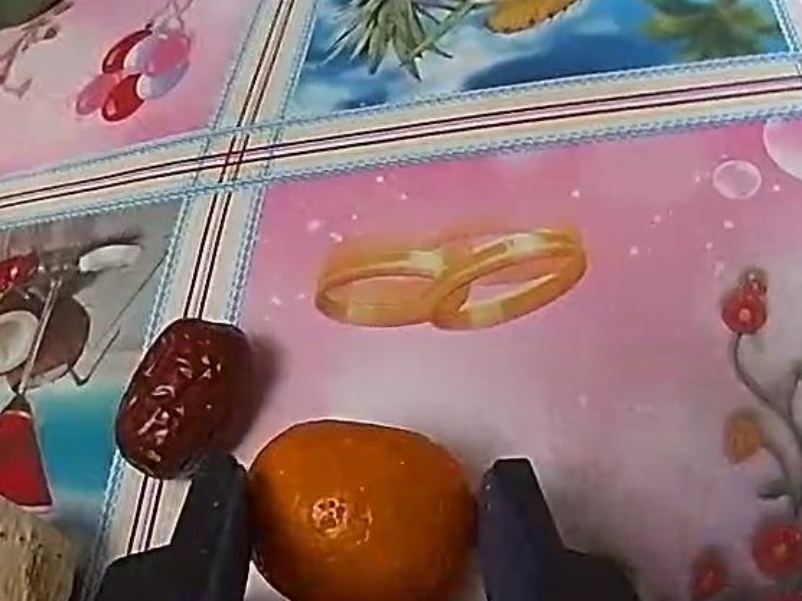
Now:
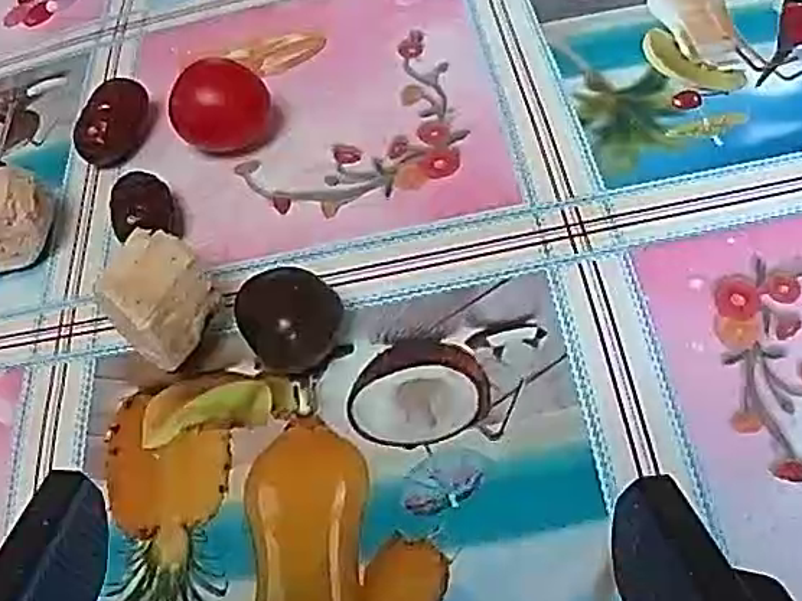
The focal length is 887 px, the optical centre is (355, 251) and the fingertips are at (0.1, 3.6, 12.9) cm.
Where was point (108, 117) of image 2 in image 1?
[175, 409]
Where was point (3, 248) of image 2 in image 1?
out of view
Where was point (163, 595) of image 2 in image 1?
out of view
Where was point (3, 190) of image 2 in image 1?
out of view
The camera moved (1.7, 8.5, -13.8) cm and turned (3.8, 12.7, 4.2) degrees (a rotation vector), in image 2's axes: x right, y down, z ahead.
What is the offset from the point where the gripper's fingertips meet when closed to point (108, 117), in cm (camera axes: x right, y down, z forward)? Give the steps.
In image 1: (175, 409)
Lens distortion: small
Corrected for the turn = (175, 409) rotated by (-3.8, -12.7, -4.2) degrees = (-32, 506)
Shift in y = 506 − 117 = 389 px
Pixels from centre = 506 − 251 = 255 px
Depth = (focal length × move down − pixels from centre × move ahead) ÷ shift = (887 × 8.5 − 255 × (-13.8)) ÷ 389 = (7539.5 − (-3519)) ÷ 389 = 11058.5 ÷ 389 = 28.4 cm
Right of the camera ≈ -8.2 cm
Down from the camera ≈ -4.5 cm
Offset = (right, down, depth) − fingertips = (-8.2, -4.5, 28.4) − (0.1, 3.6, 12.9) = (-8.3, -8.1, 15.5) cm
Would closing now pinch that exact spot? no
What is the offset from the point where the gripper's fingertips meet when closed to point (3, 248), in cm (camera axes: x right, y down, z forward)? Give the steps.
In image 1: out of view, so can't triangulate
Estimated depth ≈ 25.6 cm
Right of the camera ≈ -10.8 cm
Down from the camera ≈ -0.1 cm
Offset = (right, down, depth) − fingertips = (-10.8, -0.1, 25.6) − (0.1, 3.6, 12.9) = (-10.9, -3.7, 12.7) cm
Would closing now pinch that exact spot? no
